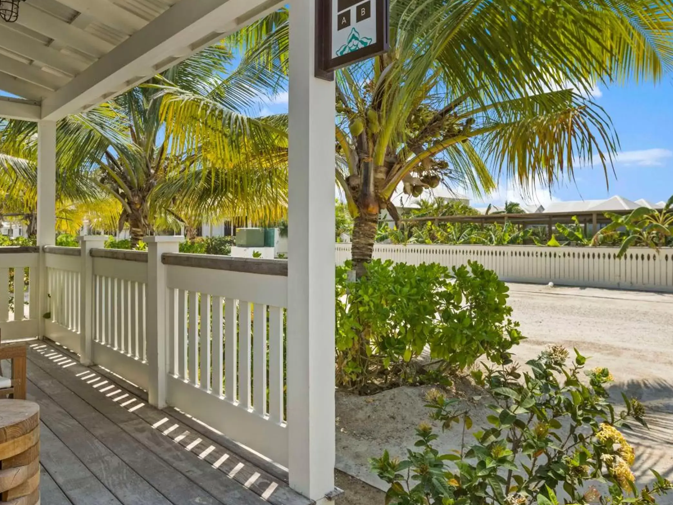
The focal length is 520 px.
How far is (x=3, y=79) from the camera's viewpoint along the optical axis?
4.66 metres

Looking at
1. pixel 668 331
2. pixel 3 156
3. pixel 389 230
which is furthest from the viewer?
pixel 389 230

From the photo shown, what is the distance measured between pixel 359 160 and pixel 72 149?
4.45 m

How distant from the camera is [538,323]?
7.73 metres

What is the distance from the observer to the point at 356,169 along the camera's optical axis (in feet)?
14.7

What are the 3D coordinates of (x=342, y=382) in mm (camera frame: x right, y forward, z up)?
(47, 4195, -1040)

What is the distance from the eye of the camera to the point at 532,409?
6.06 feet

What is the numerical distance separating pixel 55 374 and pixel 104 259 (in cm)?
93

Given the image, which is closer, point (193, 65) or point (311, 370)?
point (311, 370)

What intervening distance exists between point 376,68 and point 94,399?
3.26 m

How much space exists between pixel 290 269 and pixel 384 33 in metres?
1.01

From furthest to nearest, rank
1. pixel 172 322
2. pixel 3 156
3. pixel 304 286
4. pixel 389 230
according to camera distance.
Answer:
pixel 389 230, pixel 3 156, pixel 172 322, pixel 304 286

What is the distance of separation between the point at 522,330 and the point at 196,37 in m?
5.72

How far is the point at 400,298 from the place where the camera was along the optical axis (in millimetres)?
3793

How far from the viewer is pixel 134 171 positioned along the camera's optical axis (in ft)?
25.6

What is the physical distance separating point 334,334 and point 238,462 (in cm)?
82

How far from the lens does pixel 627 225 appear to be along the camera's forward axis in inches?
468

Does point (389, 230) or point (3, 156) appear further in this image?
point (389, 230)

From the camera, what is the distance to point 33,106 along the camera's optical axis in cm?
489

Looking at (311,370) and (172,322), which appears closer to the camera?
(311,370)

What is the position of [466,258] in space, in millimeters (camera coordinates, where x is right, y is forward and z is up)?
(3498, 13986, -168)

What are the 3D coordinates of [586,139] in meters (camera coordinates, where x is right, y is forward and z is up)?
(1.81, 3.74, 0.82)

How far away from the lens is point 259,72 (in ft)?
17.9
